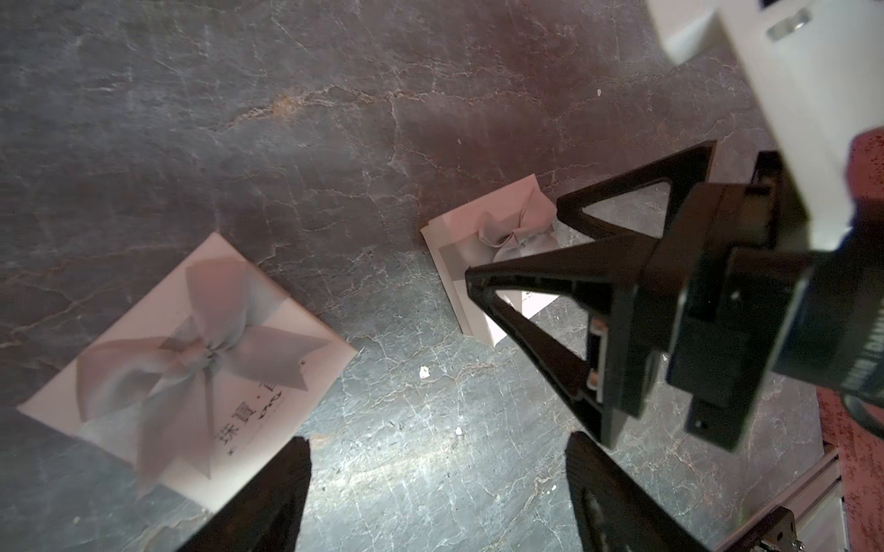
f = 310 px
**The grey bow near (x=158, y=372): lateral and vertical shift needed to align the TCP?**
Left 9.5 cm; up 1.3 cm

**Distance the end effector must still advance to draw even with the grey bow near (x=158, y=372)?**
Around 1.7 cm

